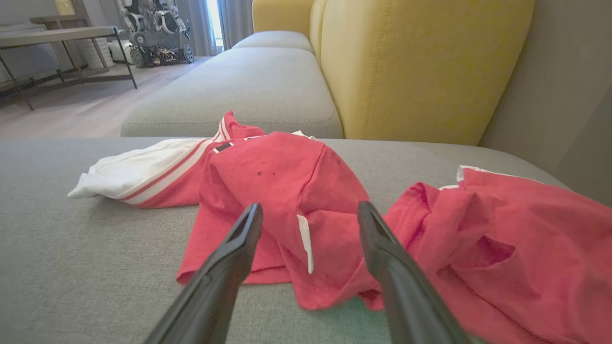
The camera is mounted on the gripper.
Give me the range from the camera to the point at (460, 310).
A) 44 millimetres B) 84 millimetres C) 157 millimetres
C
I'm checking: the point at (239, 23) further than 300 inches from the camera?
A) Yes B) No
B
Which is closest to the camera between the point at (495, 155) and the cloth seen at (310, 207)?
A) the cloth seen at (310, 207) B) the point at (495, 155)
A
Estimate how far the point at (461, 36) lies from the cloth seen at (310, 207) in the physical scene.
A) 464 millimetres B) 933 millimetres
A
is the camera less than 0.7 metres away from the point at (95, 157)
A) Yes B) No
A
